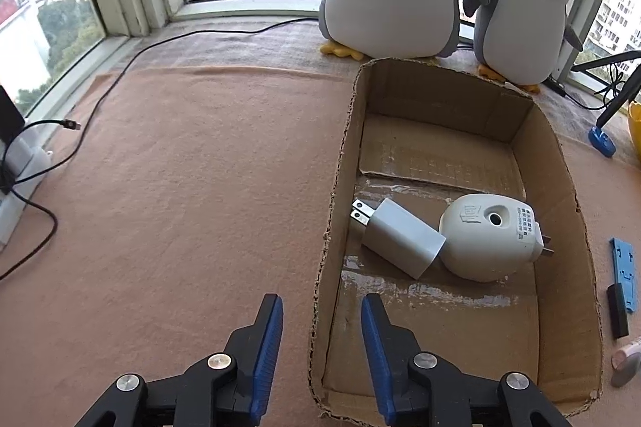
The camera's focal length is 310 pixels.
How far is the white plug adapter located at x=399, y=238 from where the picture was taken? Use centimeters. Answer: 17.7 centimeters or so.
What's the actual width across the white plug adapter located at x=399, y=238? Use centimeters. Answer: I'd estimate 3.3 centimeters.
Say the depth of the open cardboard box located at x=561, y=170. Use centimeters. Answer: I'd estimate 18.3 centimeters.
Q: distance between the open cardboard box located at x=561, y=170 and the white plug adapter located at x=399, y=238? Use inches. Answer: roughly 5.8 inches
